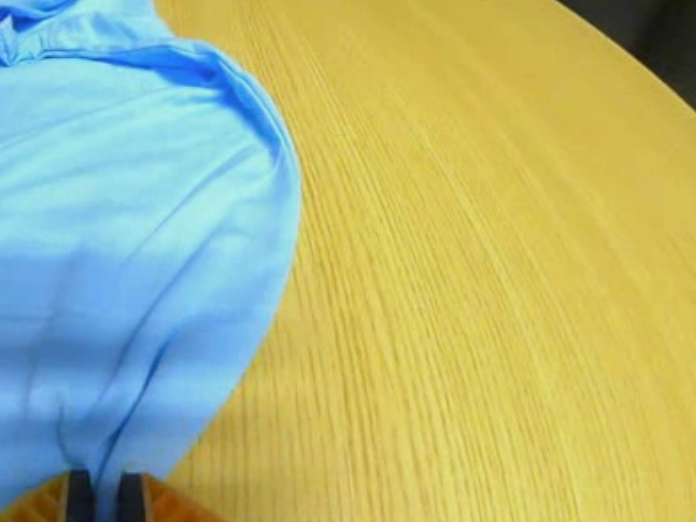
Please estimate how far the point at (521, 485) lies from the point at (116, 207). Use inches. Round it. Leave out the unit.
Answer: 7
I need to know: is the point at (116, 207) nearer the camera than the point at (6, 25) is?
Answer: Yes
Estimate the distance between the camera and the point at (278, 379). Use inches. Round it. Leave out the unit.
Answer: 7
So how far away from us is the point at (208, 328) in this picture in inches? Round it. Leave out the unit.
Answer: 7
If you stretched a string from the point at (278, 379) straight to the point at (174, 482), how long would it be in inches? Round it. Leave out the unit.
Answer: 2
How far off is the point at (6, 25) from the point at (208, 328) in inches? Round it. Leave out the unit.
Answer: 9
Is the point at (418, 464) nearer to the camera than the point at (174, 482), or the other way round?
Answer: point at (174, 482)
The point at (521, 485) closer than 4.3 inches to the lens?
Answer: No
